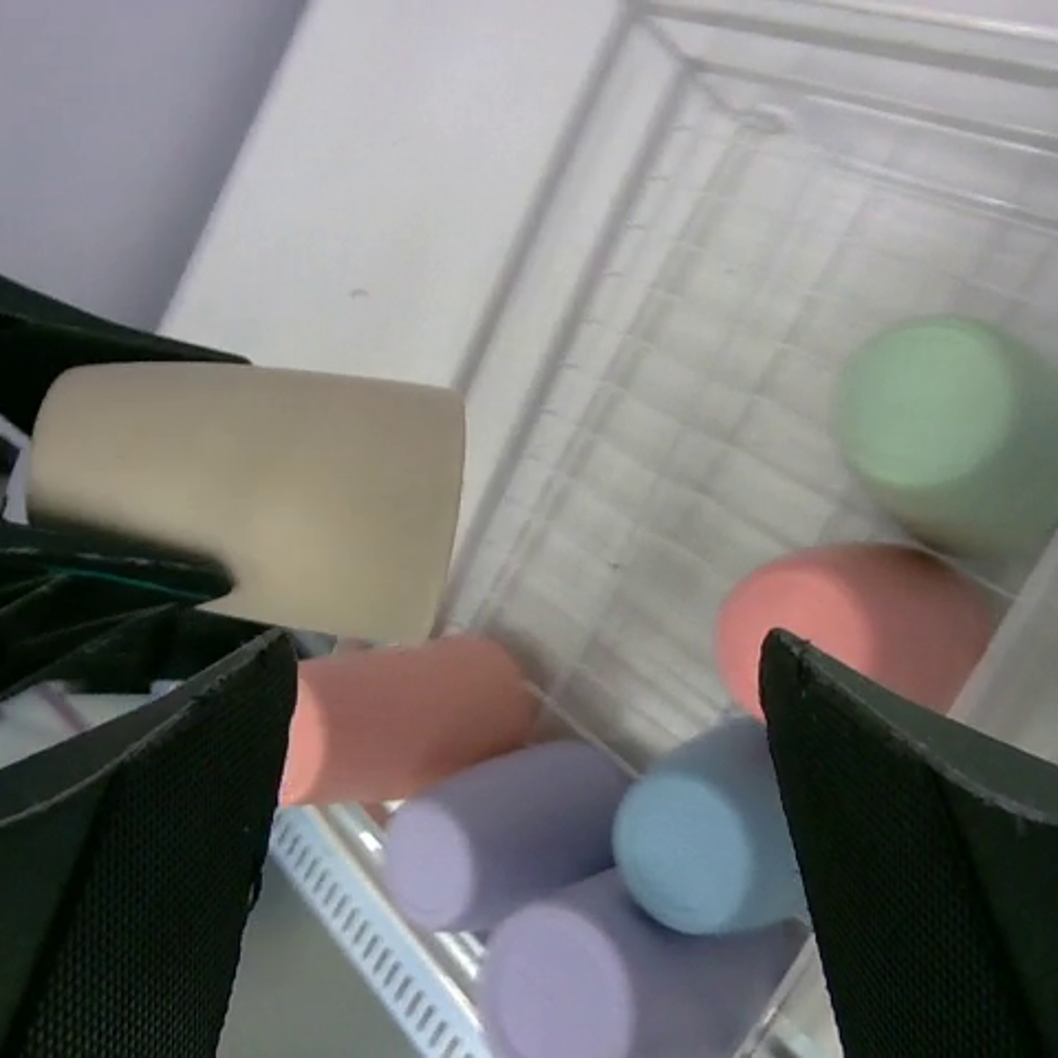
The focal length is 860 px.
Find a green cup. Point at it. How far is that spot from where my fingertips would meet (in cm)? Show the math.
Where the fingertips would meet: at (525, 651), depth ≈ 14.9 cm
Green cup: at (959, 428), depth ≈ 24.2 cm
Forward = object depth - fingertip depth = 24.2 - 14.9 = 9.3 cm
Right of the fingertips ≈ 12.2 cm
Down from the fingertips ≈ -5.0 cm
Distance = √(forward² + right² + down²) = √(9.3² + 12.2² + (-5.0)²) = 16.1 cm
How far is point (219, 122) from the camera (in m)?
0.74
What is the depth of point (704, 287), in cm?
45.9
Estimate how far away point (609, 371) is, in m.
0.48
